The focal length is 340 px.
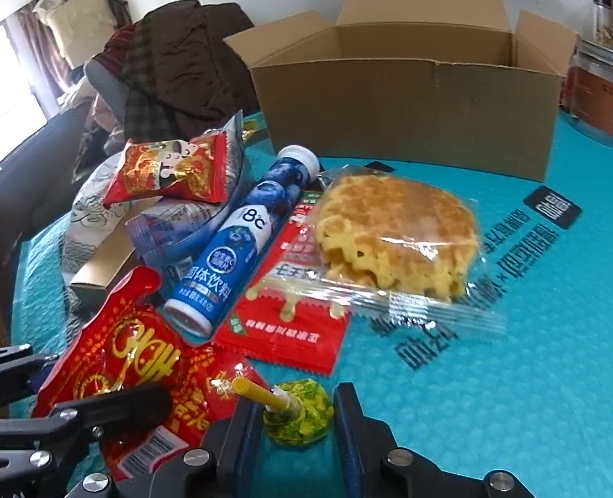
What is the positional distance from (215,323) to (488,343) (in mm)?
130

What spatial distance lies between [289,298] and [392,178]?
0.292ft

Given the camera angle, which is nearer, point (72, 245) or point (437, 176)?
point (72, 245)

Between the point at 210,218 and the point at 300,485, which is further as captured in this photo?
the point at 210,218

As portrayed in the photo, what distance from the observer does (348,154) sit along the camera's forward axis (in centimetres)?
27.3

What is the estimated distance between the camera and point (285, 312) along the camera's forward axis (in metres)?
0.160

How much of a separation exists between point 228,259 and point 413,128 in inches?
6.38

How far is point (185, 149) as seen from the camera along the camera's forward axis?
0.593 ft

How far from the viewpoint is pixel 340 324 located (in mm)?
152

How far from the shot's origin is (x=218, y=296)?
16.3 cm

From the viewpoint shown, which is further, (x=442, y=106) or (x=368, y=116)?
(x=368, y=116)

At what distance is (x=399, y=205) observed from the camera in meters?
0.164

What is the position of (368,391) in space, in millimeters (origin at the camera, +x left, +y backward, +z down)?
(-26, -131, 58)

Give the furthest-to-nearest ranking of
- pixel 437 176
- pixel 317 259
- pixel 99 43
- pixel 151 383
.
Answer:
pixel 99 43 → pixel 437 176 → pixel 317 259 → pixel 151 383

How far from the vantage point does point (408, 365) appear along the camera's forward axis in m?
0.136

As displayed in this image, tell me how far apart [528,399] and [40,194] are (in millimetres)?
1184

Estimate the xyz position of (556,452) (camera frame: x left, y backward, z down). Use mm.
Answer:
(-102, -90, 76)

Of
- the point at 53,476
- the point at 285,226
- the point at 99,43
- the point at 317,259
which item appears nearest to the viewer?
the point at 53,476

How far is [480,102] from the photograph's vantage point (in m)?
0.192

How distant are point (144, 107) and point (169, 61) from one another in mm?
131

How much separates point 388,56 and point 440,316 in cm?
39.5

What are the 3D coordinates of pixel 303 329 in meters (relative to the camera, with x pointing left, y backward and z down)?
(0.001, -0.152, 0.037)

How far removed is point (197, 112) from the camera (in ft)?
2.501
